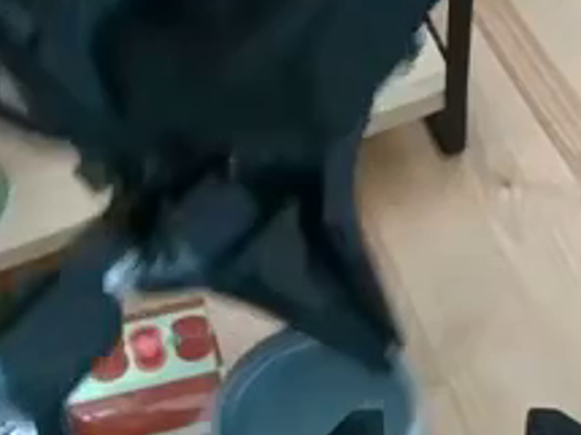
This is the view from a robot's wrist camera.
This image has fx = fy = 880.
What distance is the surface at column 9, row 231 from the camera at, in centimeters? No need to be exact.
42

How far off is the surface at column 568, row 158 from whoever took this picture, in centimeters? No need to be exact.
42

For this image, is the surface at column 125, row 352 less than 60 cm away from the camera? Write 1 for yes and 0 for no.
1

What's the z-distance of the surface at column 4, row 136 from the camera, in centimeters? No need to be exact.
47

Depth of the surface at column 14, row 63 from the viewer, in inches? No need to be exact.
8

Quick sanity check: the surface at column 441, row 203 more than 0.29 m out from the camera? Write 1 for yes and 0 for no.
1

